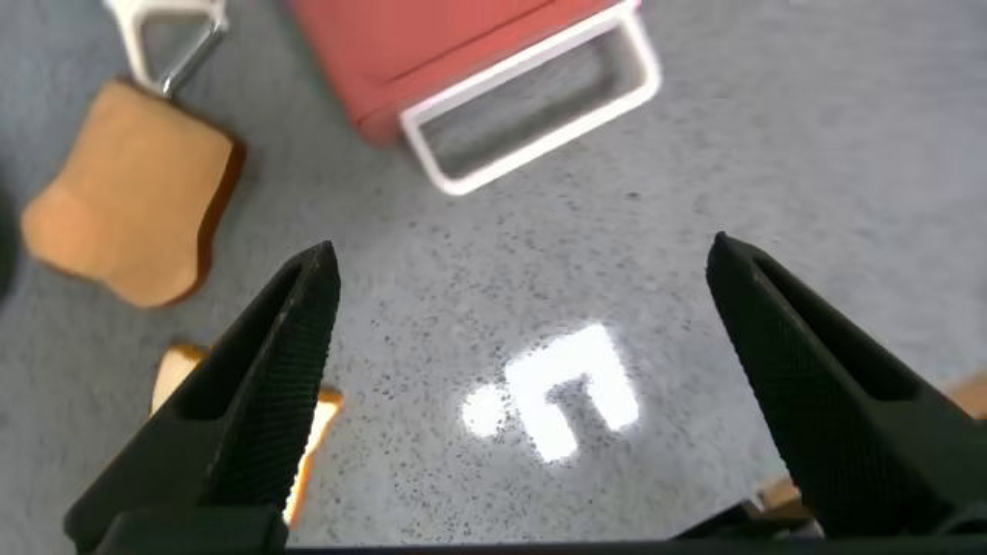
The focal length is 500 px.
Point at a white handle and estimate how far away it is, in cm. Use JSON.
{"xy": [491, 170], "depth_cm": 28.6}
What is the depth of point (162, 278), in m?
0.29
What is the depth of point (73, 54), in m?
0.30
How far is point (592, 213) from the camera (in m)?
0.34
